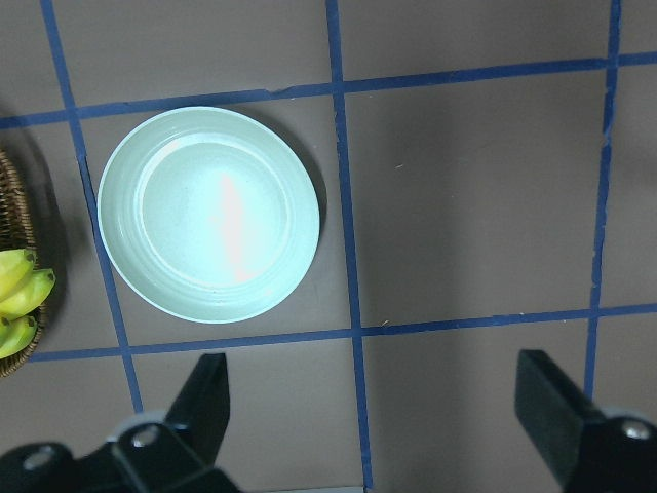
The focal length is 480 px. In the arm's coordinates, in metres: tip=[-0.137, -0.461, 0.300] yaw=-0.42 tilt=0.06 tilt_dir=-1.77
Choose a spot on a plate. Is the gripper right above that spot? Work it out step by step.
Plate: pixel (208, 211)
Going straight down, the gripper lands at: (352, 203)
Error right in the picture ≈ -0.133 m
Error up in the picture ≈ -0.004 m
Picture right, in the arm's axes = (cos(yaw), sin(yaw)) = (cos(-0.42), sin(-0.42)) = (0.913, -0.408)
Picture up, in the arm's axes = (-sin(yaw), cos(yaw)) = (0.408, 0.913)
Move = error right × picture right + error up × picture up = -0.133 × (0.913, -0.408) + (-0.004) × (0.408, 0.913) = (-0.123, 0.051) m
Goal = tip + move = (-0.137, -0.461) + (-0.123, 0.051) = (-0.260, -0.410) m
Length of the move = √((-0.123)² + 0.051²) = 0.133 m
Lined up (within 0.02 m)? 0.133 ≥ 0.02, so no
